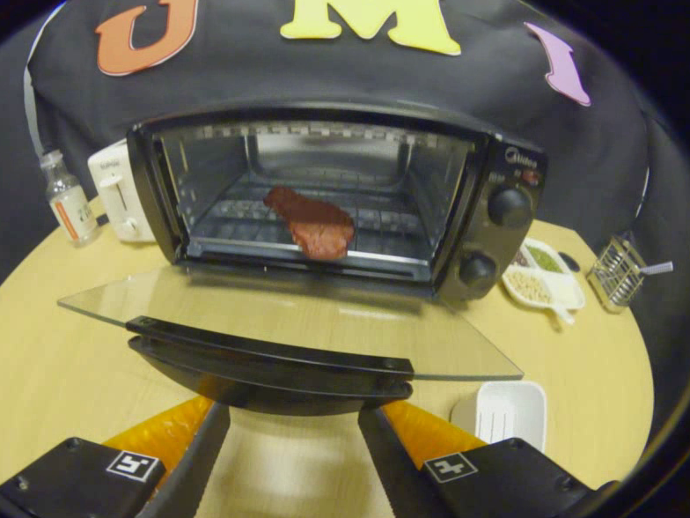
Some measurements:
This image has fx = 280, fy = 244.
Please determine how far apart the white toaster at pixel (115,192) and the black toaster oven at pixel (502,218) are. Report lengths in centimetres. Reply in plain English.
The direct distance between the white toaster at pixel (115,192) and the black toaster oven at pixel (502,218) works out to 43.7 cm.
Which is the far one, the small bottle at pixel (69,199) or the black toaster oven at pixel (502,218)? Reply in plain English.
Ranking the small bottle at pixel (69,199) and the black toaster oven at pixel (502,218) by depth, the farther comes out as the small bottle.
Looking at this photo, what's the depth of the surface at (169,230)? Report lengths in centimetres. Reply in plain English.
From where the picture was taken, the surface at (169,230) is about 25.2 cm away.
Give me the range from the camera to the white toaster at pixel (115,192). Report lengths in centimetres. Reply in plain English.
The range from the camera to the white toaster at pixel (115,192) is 27.6 cm.
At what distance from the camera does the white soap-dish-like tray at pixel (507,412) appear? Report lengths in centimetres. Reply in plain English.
From where the picture was taken, the white soap-dish-like tray at pixel (507,412) is about 17.4 cm away.
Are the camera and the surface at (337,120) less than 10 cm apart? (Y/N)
N
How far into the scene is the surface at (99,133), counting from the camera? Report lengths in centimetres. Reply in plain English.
From the lens, the surface at (99,133) is about 41.8 cm away.
